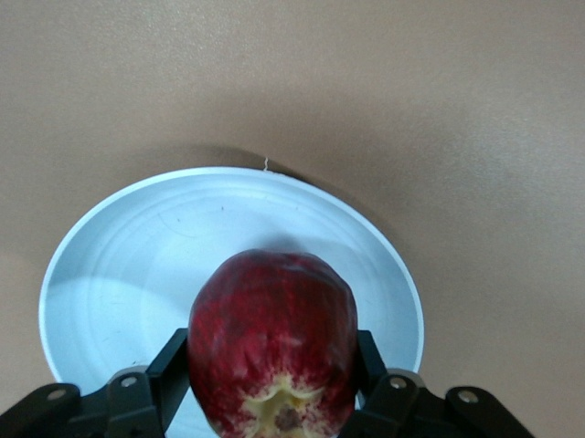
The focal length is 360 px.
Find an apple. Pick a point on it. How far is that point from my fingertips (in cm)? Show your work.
Where the fingertips would meet: pixel (273, 356), depth ≈ 16.4 cm
Apple: pixel (272, 342), depth ≈ 11.2 cm
Ahead = object depth − fingertip depth = 11.2 − 16.4 = -5.2 cm
Right of the fingertips ≈ 0.3 cm
Down from the fingertips ≈ -2.4 cm
Distance = √(ahead² + right² + down²) = √((-5.2)² + 0.3² + (-2.4)²) = 5.7 cm
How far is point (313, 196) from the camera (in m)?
0.164
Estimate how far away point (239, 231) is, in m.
0.185
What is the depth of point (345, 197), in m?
0.185
